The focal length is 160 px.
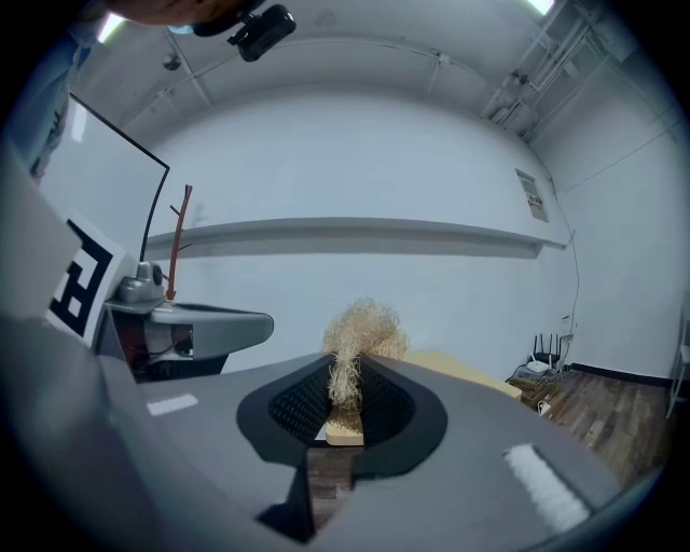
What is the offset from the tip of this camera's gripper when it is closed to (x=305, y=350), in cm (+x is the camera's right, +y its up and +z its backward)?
(-22.7, -37.7, -74.5)

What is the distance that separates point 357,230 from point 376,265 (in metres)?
0.242

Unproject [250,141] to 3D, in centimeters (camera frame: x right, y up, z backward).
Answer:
(-67.6, 93.2, -84.8)

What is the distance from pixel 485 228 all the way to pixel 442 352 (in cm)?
82.3

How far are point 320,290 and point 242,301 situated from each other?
49.3cm

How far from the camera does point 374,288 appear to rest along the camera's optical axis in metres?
0.908

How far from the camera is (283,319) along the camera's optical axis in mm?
873

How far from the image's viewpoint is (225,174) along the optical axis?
814 mm

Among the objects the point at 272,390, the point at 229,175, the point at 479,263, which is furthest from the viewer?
the point at 479,263

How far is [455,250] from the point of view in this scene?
3.104ft

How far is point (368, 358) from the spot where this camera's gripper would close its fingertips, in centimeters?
2.3

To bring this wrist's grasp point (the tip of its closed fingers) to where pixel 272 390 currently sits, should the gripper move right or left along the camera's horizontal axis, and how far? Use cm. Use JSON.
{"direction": "left", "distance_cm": 2.5}

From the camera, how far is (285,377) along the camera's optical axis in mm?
68

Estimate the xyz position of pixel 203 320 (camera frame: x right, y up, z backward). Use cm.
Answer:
(-9.6, -3.1, -8.5)

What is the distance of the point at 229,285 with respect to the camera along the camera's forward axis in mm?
886

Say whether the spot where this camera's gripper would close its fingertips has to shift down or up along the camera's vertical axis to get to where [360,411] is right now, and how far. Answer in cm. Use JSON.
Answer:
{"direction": "down", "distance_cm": 4.3}

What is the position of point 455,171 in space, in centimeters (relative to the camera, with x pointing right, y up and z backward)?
(75.3, 71.6, -89.5)

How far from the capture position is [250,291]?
0.887 metres

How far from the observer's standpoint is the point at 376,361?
9.1 cm

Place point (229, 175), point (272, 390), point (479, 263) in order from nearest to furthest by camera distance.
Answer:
point (272, 390) < point (229, 175) < point (479, 263)

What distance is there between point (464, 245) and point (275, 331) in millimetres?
1315

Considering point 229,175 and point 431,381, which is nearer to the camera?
point 431,381

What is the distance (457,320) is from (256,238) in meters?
1.360

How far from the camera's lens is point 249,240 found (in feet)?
3.029

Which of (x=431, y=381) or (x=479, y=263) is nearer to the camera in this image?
(x=431, y=381)

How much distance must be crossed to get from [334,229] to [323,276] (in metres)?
0.288

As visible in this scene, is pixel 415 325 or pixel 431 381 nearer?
pixel 431 381
